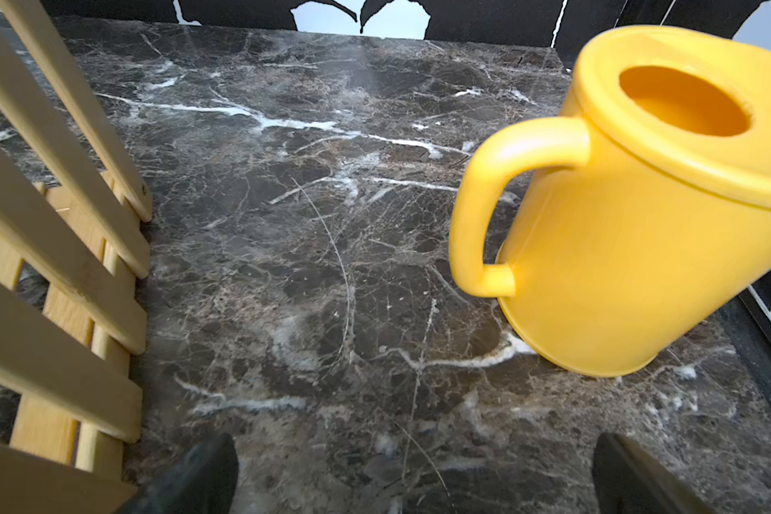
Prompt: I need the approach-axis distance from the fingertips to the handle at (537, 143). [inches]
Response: 2.4 inches.

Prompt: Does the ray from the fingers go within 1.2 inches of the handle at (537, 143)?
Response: No.

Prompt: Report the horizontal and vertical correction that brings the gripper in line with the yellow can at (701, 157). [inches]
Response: Right 3.1 inches, then up 2.4 inches.

